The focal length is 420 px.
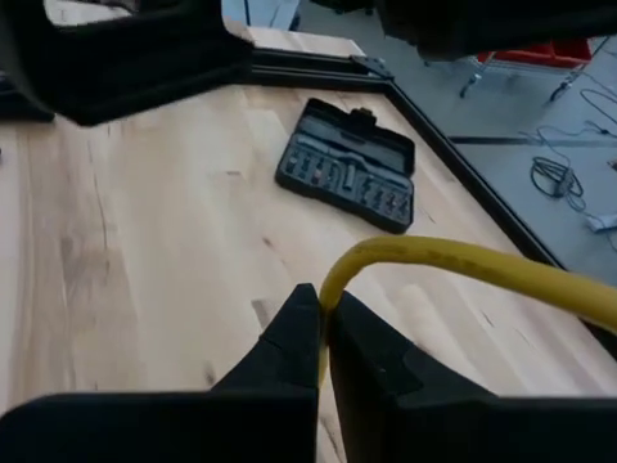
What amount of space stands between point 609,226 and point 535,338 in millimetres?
2314

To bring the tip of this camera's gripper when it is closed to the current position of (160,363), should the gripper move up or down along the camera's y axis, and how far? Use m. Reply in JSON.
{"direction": "down", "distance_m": 0.072}

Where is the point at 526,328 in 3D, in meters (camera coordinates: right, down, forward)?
(0.220, 0.098, 0.432)

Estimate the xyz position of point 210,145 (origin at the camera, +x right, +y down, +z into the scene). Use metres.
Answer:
(-0.109, -0.094, 0.451)

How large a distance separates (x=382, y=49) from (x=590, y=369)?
2.91 m

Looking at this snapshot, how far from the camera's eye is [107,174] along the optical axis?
1.229ft

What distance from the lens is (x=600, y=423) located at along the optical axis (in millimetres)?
37

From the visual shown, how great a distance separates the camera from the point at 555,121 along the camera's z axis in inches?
123.27

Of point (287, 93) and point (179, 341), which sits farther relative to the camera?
point (287, 93)

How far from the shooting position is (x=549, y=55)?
9.552 ft

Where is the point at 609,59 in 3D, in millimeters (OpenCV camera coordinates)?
(3370, -1927, 4839)

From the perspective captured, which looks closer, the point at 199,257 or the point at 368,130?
the point at 199,257

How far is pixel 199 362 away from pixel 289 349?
0.24m

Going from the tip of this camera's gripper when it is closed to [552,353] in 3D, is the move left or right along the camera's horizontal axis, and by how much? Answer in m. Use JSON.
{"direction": "right", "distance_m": 0.235}

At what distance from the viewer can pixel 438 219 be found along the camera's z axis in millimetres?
506

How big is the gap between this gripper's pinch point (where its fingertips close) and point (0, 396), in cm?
23.8

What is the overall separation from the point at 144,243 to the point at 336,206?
0.671ft

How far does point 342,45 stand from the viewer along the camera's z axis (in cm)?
74.6

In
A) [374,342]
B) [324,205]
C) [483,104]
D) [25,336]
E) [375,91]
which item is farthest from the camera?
[483,104]

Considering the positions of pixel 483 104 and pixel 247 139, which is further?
pixel 483 104

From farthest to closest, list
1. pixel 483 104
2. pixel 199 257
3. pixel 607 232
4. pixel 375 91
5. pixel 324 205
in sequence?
pixel 483 104 > pixel 607 232 > pixel 375 91 > pixel 324 205 > pixel 199 257

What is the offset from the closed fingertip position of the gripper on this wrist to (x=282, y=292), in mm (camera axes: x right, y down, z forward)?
(-27, 33, 246)

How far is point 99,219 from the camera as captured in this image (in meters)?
0.34

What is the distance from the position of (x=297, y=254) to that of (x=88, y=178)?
0.20 meters

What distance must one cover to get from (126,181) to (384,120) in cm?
39.3

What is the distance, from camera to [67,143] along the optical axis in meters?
0.38

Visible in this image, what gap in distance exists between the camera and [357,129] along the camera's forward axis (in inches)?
21.85
